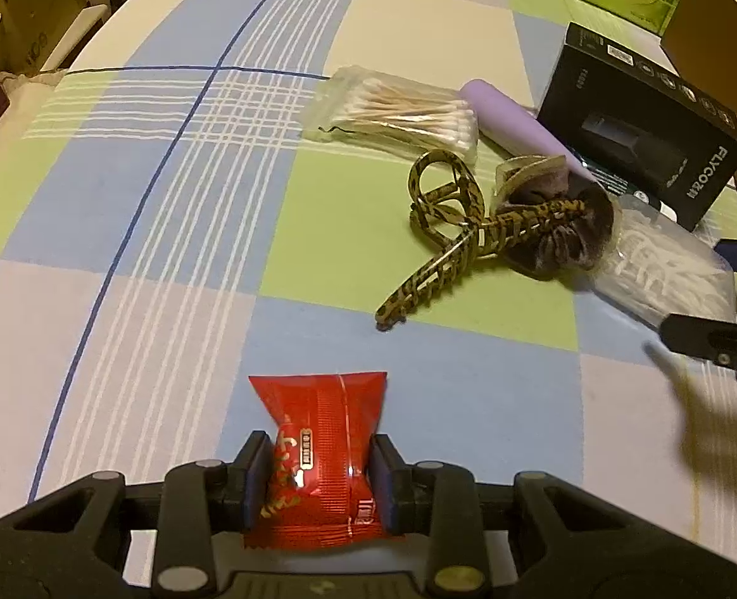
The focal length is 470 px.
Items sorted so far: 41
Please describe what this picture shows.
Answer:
A black gripper is around a small red packet on a checked tablecloth, with a patterned hair clip, a scrunchie, cotton swabs, a purple object and a black box further back.
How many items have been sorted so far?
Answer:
41 items
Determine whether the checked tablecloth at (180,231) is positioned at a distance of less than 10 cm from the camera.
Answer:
No
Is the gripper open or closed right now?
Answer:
Partly open, around a packet
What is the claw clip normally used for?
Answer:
It is used to hold hair up or back.
